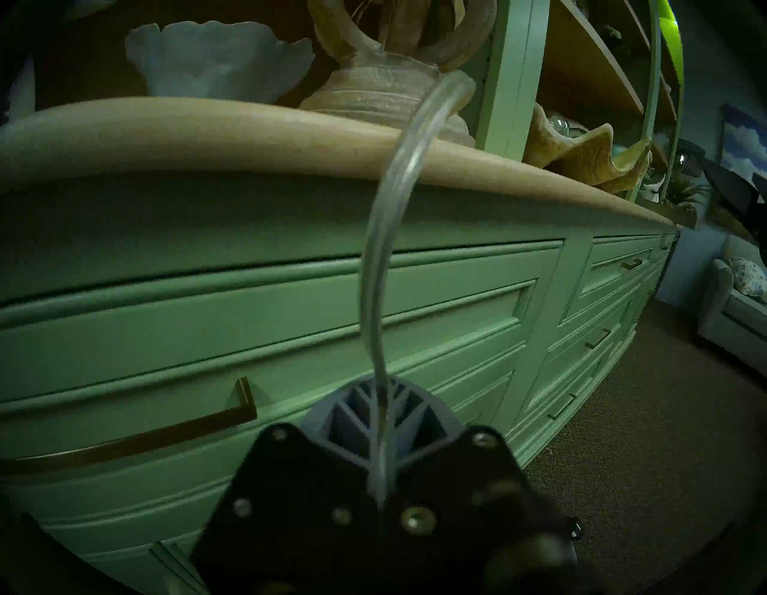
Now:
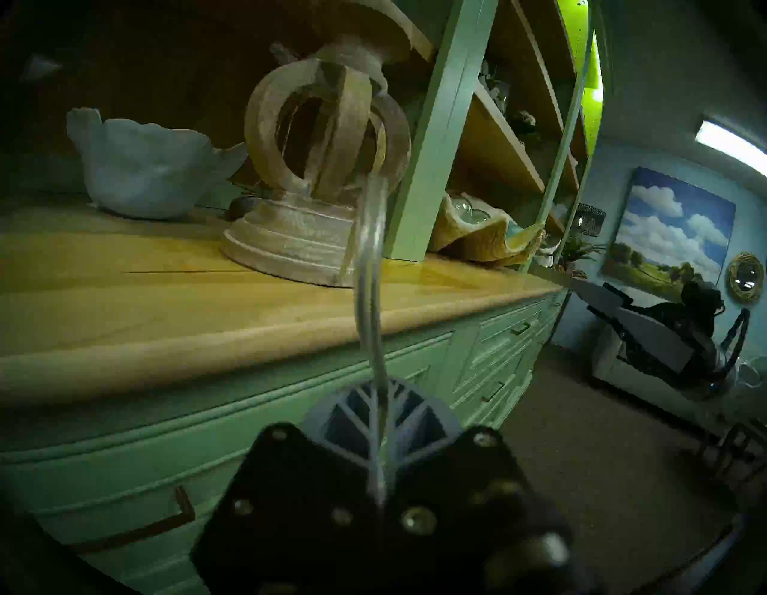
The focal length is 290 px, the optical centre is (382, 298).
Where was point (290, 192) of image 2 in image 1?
[361, 52]
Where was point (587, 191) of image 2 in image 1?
[684, 125]
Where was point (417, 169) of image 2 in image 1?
[504, 58]
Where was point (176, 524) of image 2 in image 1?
[234, 422]
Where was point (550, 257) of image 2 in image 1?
[656, 194]
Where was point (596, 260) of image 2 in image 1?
[701, 203]
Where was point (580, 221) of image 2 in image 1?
[681, 159]
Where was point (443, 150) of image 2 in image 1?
[530, 41]
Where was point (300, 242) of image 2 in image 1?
[376, 94]
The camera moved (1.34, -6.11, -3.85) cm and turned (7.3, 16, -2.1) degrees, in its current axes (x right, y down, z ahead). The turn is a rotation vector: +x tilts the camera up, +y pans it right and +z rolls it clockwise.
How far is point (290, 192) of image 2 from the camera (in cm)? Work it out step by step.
In image 1: (361, 52)
Lens distortion: too large to triangulate
Depth ≈ 22.3 cm
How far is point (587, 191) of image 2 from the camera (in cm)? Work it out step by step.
In image 1: (684, 125)
Lens distortion: too large to triangulate
Depth ≈ 300.7 cm
